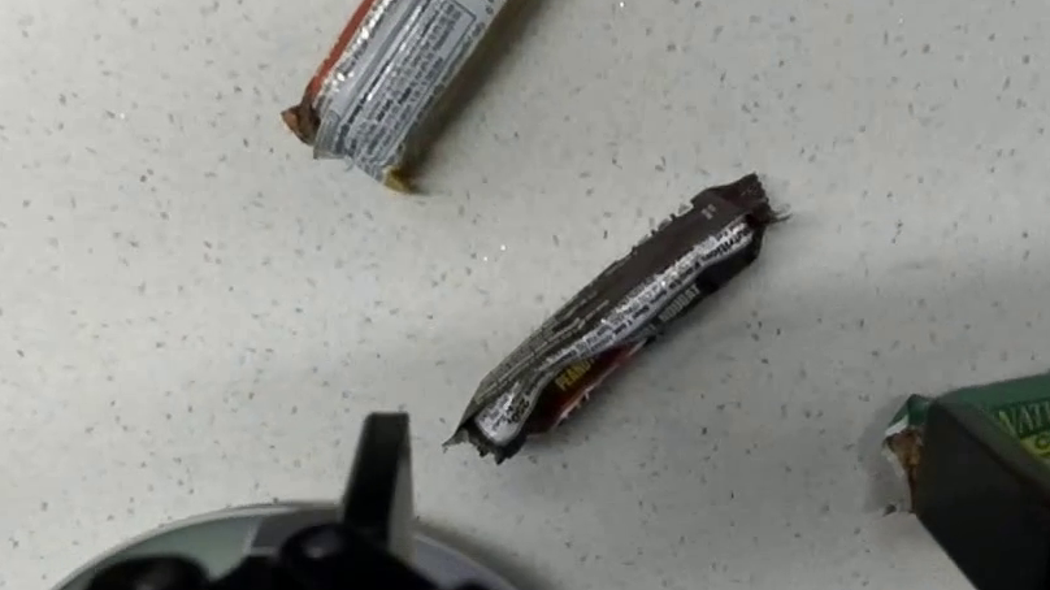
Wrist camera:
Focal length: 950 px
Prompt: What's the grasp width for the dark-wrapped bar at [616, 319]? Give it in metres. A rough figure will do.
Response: about 0.03 metres

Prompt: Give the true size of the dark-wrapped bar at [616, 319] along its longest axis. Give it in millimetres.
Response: about 135 millimetres

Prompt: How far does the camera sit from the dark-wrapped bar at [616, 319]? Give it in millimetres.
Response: about 320 millimetres

